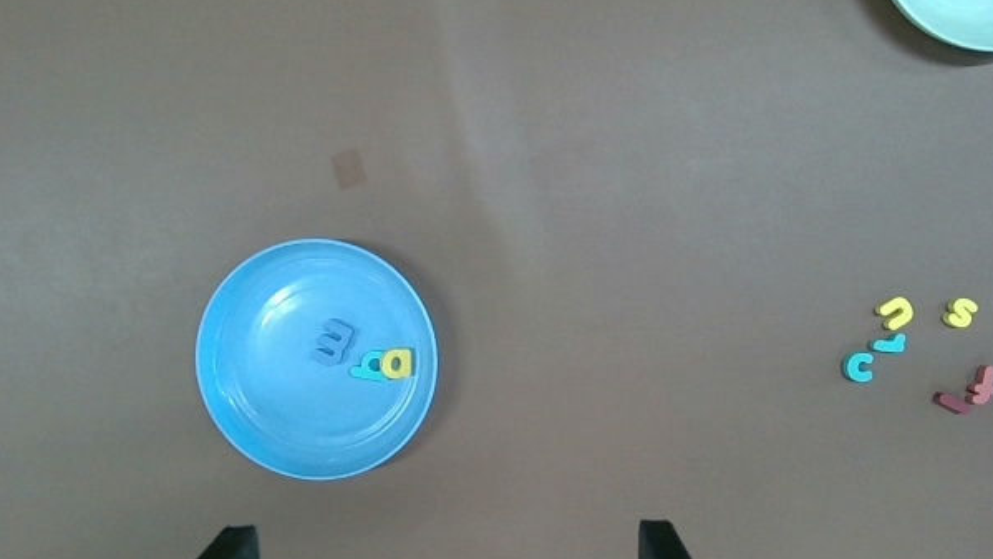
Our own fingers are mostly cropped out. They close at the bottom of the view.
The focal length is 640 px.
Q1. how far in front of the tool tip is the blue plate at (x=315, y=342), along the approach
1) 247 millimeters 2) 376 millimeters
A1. 2

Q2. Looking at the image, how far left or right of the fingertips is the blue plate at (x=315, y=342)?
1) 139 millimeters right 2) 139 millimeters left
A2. 2

